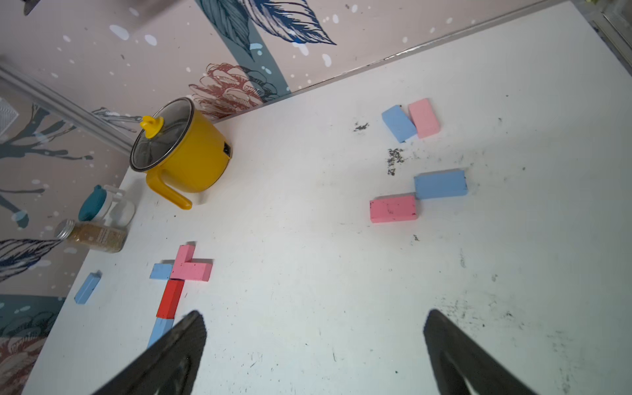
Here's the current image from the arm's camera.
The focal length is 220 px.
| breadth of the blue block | 3.5 cm |
